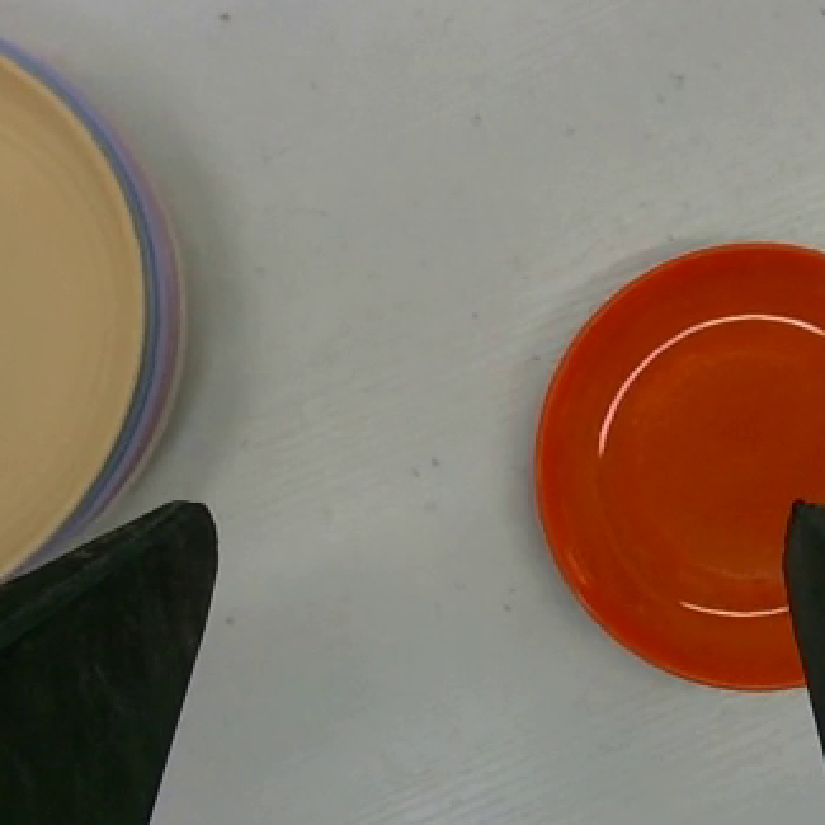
Query: What is the depth gap between the gripper fingertips and the orange plate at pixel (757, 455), along the approach direction only? Use centimetres. Tell me briefly.
Result: Approx. 12.7 cm.
Query: how far is the orange plate off the gripper centerline, left or right? Use centimetres. Tell me briefly.
Result: Probably 8.4 cm right.
